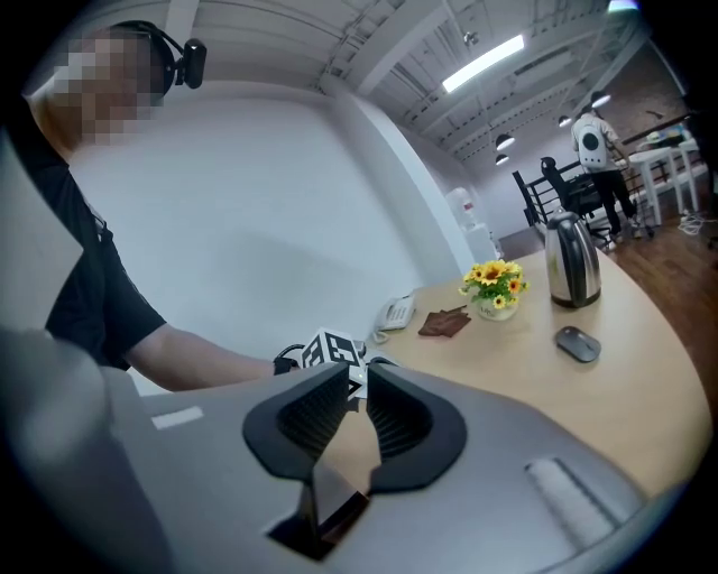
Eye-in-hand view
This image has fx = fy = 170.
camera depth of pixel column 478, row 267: 44.3 centimeters
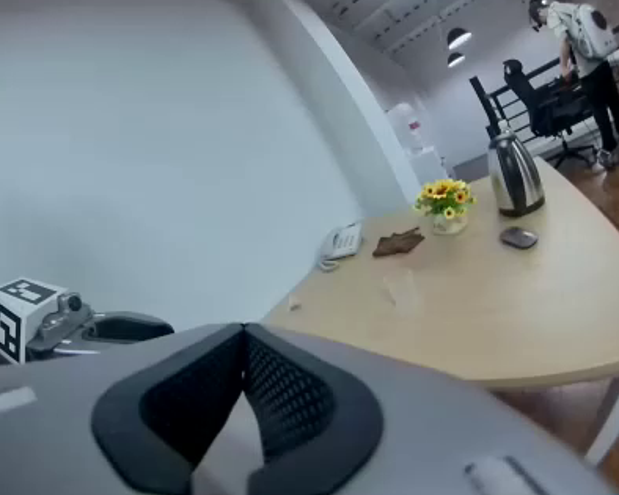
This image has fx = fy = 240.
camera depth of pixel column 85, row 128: 47.8 centimeters
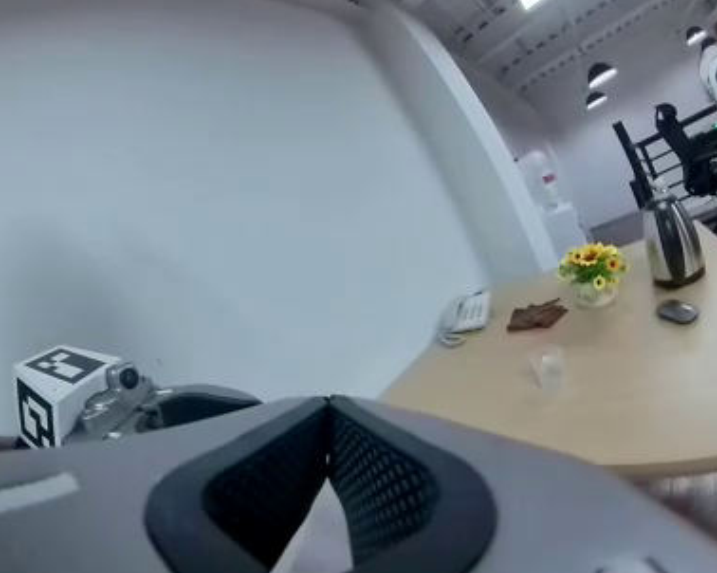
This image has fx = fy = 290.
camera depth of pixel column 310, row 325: 80.7 centimeters
